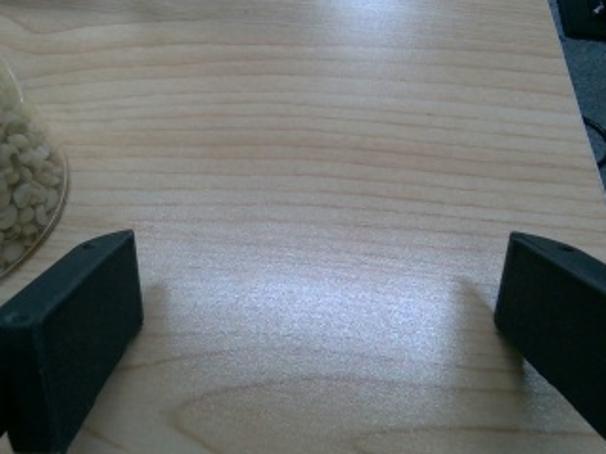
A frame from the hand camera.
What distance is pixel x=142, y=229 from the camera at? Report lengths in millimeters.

109 millimeters

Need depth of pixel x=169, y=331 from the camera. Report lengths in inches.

3.8 inches

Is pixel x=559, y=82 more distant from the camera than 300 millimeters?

No

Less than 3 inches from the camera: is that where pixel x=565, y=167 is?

No

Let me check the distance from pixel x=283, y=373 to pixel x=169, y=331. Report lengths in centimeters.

2.9 centimeters

